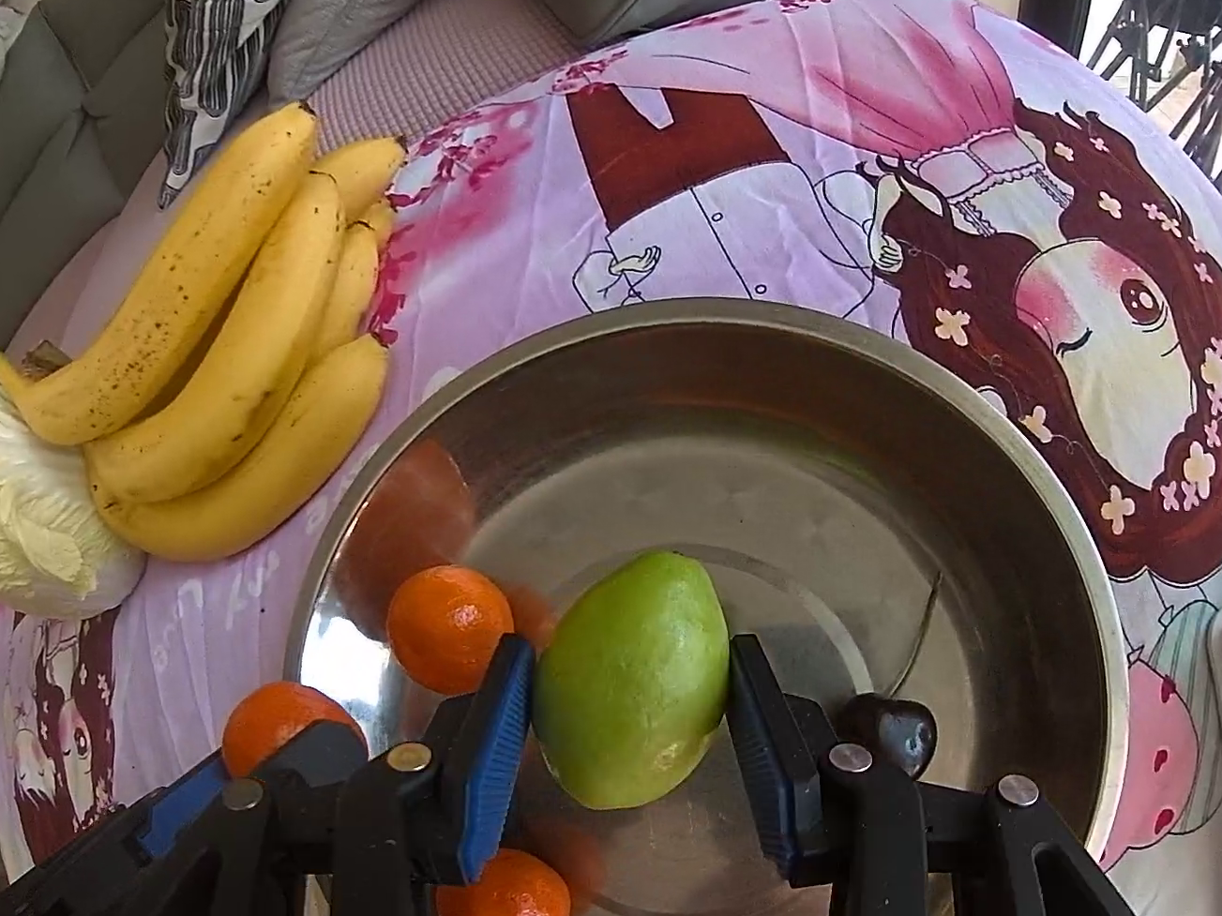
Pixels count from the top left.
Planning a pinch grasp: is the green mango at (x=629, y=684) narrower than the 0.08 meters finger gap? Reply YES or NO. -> YES
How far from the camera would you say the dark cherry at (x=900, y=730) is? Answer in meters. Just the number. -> 0.116
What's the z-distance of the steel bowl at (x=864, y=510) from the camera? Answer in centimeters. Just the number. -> 14.9
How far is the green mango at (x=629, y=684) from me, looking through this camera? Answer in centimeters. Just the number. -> 10.0
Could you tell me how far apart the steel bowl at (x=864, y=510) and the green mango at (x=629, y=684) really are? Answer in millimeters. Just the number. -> 87
